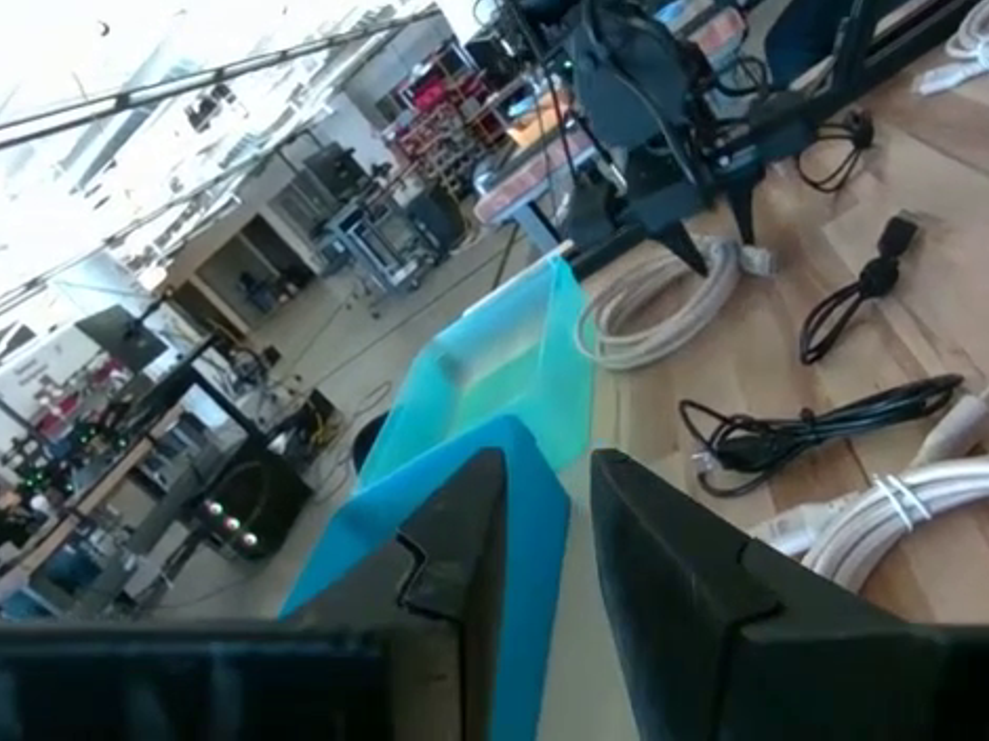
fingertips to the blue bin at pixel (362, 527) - 0.442 m.
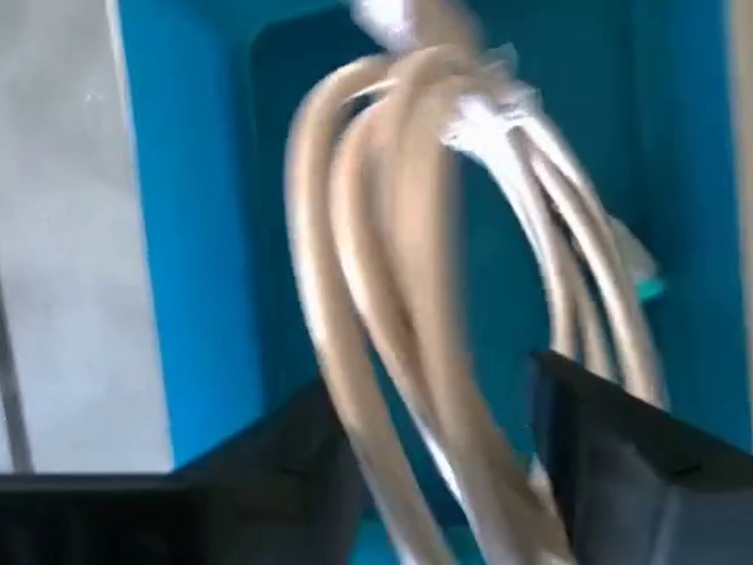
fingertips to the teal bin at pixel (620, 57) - 0.149 m.
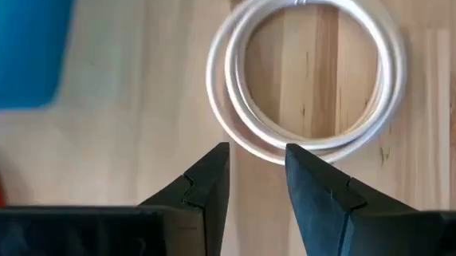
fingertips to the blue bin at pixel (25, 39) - 0.177 m.
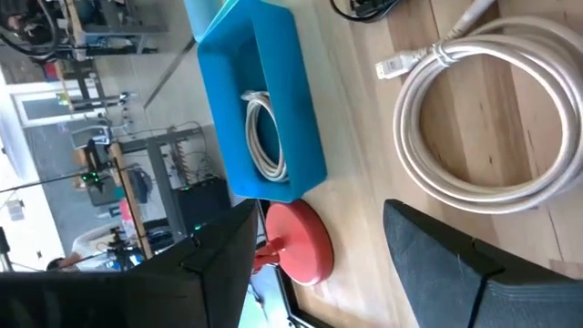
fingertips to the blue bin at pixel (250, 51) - 0.423 m.
